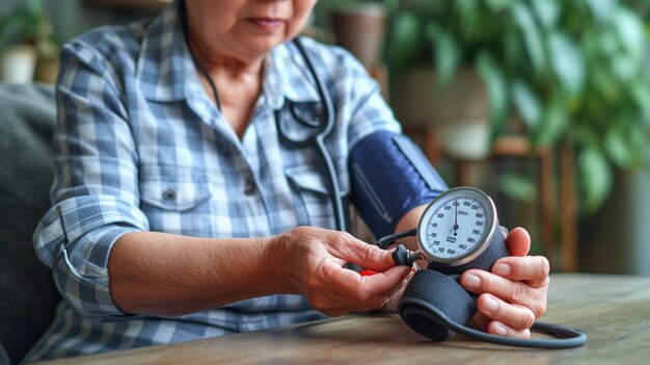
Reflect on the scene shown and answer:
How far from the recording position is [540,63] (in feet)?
9.07

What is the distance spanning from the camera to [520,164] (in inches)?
139

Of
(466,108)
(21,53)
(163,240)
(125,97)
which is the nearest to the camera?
(163,240)

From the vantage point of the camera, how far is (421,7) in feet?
10.1

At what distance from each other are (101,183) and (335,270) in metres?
0.40

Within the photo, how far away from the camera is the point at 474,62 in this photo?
9.59ft

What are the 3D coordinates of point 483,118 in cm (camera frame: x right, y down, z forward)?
(55, -22, 286)

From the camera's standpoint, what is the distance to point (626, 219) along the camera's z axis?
3164 mm

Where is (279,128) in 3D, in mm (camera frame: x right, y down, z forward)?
(-67, -80, 1231)

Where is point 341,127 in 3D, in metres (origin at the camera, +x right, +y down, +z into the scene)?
(0.02, -0.08, 1.25)

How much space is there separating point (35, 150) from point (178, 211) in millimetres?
326

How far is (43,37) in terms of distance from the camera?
7.40 ft

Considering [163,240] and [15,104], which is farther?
[15,104]

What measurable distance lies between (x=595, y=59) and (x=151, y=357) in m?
2.54

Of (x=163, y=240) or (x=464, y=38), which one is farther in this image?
(x=464, y=38)

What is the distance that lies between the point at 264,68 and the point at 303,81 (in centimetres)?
7

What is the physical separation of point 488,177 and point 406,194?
237 centimetres

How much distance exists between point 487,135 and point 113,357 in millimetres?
2225

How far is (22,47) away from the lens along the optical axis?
7.22 feet

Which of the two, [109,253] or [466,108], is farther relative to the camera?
[466,108]

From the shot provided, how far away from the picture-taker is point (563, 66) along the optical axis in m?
2.76

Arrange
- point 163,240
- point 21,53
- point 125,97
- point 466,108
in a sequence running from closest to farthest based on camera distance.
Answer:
point 163,240, point 125,97, point 21,53, point 466,108

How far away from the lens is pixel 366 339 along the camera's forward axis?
0.83 m
